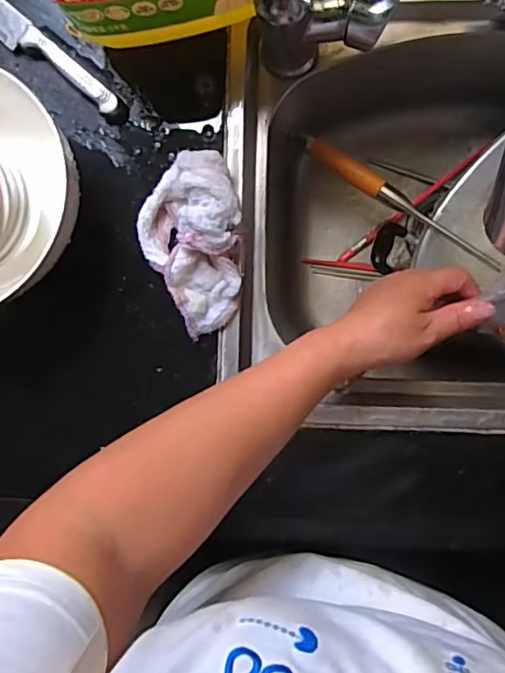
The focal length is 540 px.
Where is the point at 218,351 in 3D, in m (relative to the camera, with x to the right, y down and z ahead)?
(-0.028, 0.010, 0.487)

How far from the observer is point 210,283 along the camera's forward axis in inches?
18.60

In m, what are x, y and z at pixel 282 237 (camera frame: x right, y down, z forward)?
(0.035, -0.117, 0.611)

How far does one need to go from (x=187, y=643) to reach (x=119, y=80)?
0.436 meters

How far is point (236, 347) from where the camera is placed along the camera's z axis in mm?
489

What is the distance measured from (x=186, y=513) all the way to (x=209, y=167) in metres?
0.263

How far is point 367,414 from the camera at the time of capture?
1.552ft

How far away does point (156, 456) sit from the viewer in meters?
0.340

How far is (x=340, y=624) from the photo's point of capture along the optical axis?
0.288m

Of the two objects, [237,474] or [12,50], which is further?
[12,50]

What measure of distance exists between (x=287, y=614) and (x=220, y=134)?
0.372 meters

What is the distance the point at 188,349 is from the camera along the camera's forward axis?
0.490 m

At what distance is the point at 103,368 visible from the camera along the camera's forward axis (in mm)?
486

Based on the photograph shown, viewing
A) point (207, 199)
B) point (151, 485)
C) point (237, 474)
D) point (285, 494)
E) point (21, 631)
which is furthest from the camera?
point (285, 494)

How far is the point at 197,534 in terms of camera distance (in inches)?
14.04

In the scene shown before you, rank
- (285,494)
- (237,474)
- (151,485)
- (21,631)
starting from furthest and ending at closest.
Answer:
1. (285,494)
2. (237,474)
3. (151,485)
4. (21,631)

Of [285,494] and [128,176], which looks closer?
[128,176]

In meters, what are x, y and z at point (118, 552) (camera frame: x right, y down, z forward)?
(-0.070, 0.112, 0.316)

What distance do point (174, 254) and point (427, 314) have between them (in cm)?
21.7

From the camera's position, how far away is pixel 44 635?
25.0cm

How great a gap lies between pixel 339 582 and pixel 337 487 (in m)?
0.206

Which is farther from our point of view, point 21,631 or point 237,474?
point 237,474

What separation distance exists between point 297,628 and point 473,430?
261 millimetres
